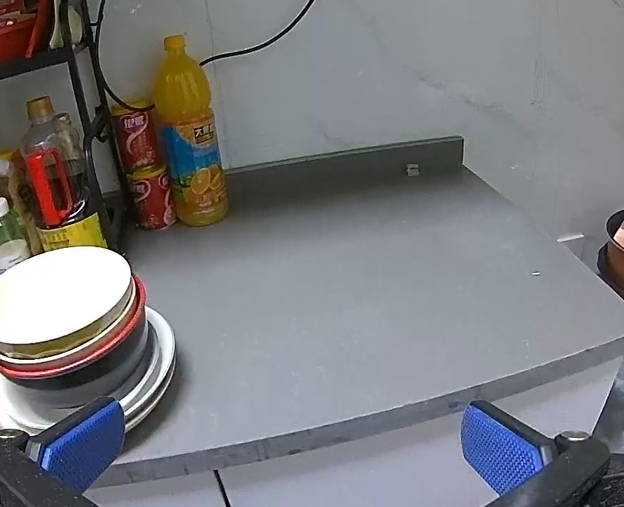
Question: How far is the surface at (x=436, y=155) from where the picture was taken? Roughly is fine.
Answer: 88cm.

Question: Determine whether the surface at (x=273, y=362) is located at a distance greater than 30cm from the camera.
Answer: Yes.

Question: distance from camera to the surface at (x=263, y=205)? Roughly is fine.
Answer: 80cm.

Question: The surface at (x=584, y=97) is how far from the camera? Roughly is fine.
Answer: 92cm.

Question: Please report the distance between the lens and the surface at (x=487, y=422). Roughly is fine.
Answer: 11cm.

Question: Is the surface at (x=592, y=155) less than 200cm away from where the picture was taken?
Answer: Yes.

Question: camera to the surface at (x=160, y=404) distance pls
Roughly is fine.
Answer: 47cm.

